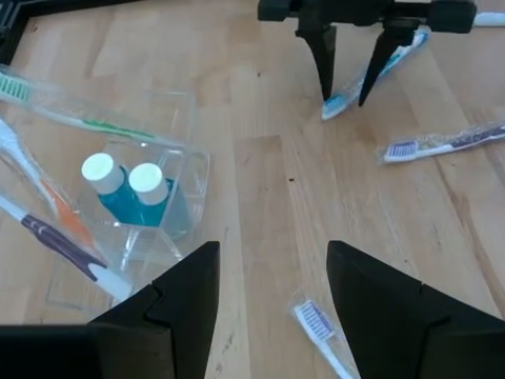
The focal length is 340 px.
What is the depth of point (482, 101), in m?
0.342
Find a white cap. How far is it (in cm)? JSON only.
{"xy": [147, 183], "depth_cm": 22.1}
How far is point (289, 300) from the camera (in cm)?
26.7
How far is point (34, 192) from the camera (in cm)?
20.5
